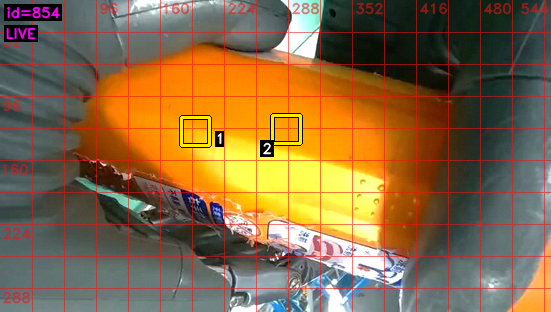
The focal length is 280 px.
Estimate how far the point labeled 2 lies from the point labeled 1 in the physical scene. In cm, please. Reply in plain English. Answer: Roughly 2.8 centimetres in a straight line.
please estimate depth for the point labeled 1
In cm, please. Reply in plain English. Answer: It's roughly 8.6 centimetres from the lens.
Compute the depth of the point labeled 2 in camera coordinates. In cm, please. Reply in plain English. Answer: Around 8.3 centimetres.
